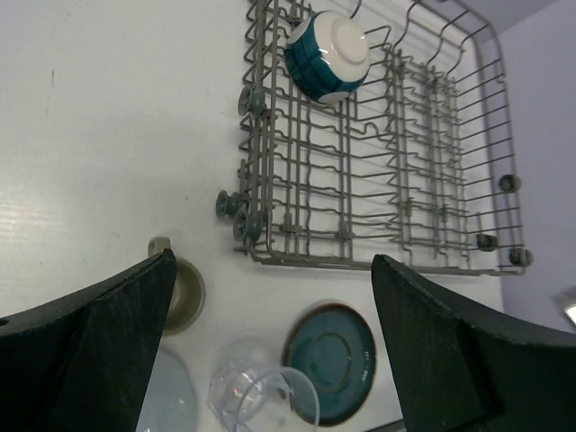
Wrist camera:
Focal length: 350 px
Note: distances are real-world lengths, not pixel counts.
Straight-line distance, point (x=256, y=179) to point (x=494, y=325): 30.1 cm.
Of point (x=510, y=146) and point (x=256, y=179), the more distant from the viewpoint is point (x=510, y=146).
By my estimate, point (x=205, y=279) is 36.9 cm from the camera.
